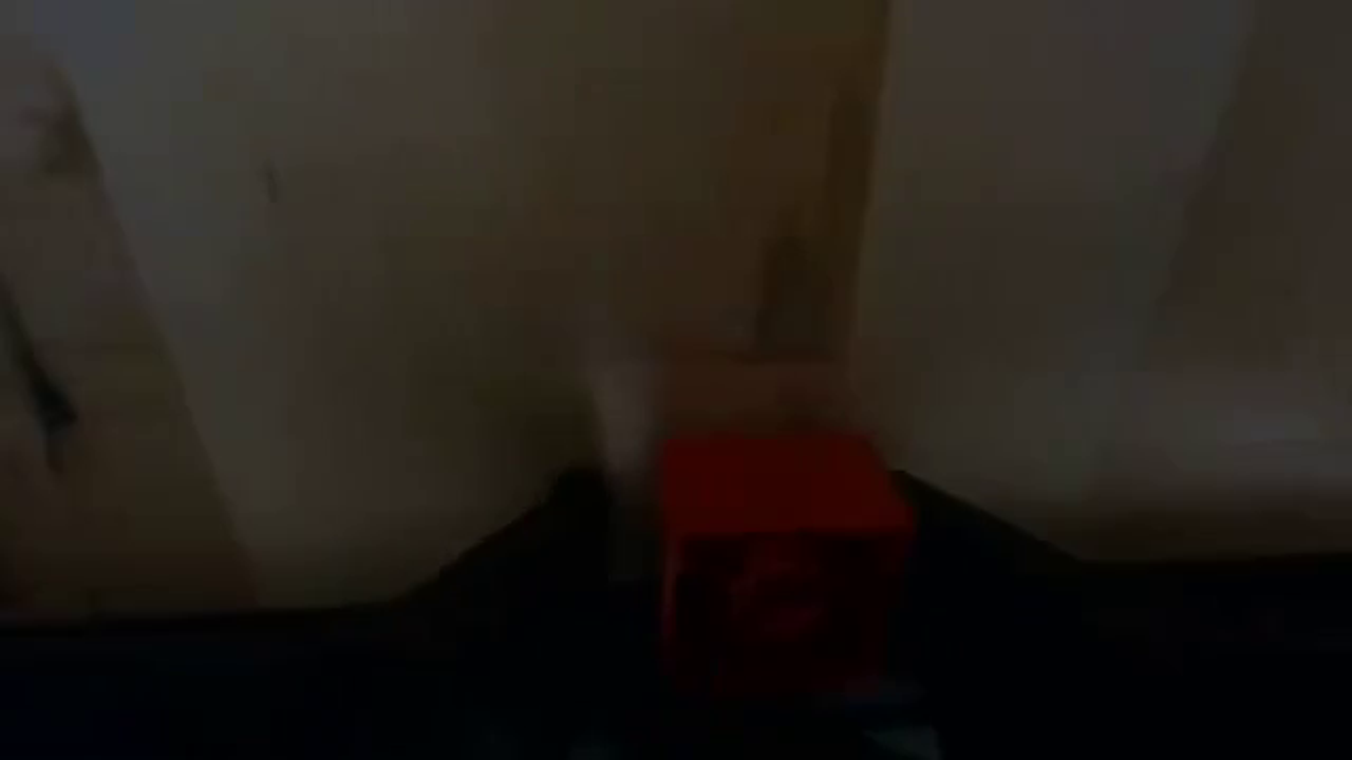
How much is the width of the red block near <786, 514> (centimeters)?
2.9 centimeters.
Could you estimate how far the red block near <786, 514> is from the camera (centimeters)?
8.2 centimeters.
